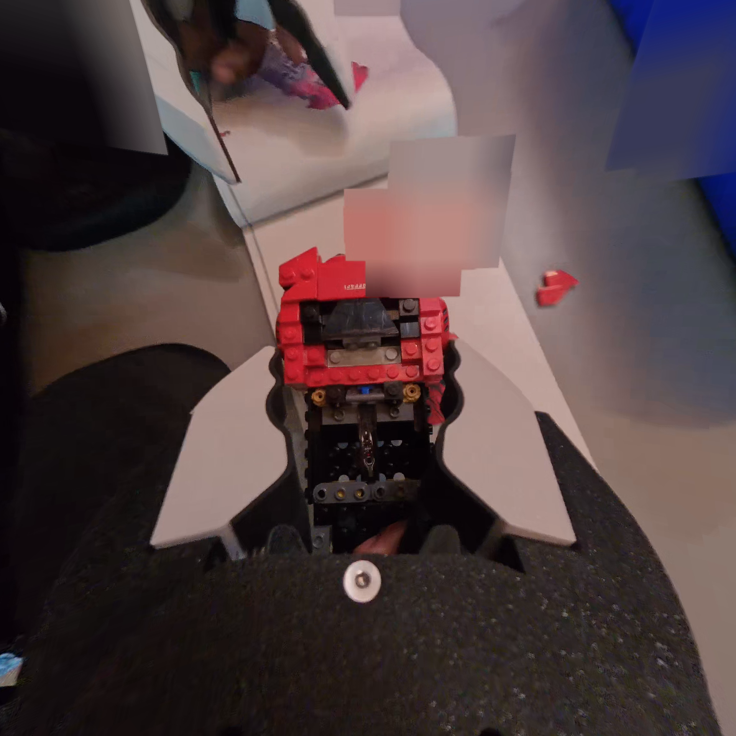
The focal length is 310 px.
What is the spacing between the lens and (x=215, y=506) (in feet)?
0.21

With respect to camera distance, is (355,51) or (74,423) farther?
(355,51)

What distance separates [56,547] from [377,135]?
0.26 meters

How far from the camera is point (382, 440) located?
13.9 centimetres

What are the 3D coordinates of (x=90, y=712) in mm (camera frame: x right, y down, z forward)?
(-34, 42, 38)

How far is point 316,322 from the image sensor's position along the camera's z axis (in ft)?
0.41

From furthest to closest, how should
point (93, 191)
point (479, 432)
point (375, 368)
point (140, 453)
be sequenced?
point (93, 191) > point (140, 453) > point (375, 368) > point (479, 432)

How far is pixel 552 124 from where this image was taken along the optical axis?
0.17 meters

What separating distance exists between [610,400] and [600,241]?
8.1cm

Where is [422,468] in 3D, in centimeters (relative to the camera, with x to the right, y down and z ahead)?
(2.3, 4.4, 13.4)

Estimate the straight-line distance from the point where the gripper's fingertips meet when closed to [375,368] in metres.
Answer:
0.02

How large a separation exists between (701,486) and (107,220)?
1.099 ft

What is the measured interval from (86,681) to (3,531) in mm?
188

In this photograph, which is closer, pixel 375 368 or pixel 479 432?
pixel 479 432

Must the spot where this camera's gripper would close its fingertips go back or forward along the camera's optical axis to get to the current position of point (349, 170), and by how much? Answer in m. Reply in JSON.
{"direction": "forward", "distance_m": 0.021}

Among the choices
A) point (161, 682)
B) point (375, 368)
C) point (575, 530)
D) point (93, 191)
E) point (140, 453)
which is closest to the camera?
point (161, 682)

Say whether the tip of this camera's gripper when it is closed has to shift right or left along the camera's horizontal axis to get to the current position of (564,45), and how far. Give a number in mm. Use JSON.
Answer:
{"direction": "right", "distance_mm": 112}

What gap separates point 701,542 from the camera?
0.14 m

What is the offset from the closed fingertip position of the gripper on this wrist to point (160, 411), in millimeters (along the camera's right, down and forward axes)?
(-102, 31, 10)

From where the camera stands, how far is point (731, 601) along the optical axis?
0.13 metres

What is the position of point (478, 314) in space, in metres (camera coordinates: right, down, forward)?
(0.058, -0.028, 0.160)

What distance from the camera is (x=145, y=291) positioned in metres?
0.18

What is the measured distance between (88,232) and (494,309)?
236 mm

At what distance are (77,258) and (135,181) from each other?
62mm

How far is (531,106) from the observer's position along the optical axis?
172mm

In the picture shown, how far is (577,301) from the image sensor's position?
6.15 inches
